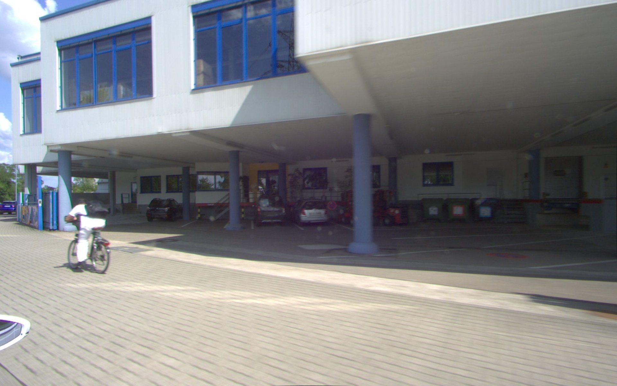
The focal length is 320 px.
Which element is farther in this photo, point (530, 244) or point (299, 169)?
point (299, 169)

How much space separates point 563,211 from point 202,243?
58.6ft

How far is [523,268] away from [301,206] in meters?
12.5

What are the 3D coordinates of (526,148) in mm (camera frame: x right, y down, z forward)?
(12534, -2801, 18185)

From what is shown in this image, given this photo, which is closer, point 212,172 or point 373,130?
point 373,130

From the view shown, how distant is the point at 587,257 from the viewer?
866cm

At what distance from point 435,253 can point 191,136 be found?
10654 mm

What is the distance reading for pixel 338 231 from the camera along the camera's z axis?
16.3m

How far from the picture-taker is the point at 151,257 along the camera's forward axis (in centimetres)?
828

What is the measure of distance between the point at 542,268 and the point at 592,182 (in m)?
16.4

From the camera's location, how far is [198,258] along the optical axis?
8.32 m

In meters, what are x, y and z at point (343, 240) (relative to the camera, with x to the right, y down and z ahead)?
(1.43, 1.67, 13.23)

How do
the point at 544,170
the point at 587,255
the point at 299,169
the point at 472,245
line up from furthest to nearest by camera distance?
1. the point at 299,169
2. the point at 544,170
3. the point at 472,245
4. the point at 587,255

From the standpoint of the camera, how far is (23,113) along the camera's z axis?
21.5m

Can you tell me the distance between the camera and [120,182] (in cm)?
3141

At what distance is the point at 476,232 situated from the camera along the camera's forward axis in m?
15.1

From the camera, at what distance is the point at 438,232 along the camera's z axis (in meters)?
15.2

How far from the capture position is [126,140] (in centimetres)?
1545

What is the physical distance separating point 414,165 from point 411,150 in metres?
2.87

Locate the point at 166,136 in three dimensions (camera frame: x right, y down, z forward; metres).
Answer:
(-6.59, -2.77, 14.58)

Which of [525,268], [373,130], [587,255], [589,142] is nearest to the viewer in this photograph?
[525,268]

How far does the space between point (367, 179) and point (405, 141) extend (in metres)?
7.46

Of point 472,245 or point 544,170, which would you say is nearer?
point 472,245
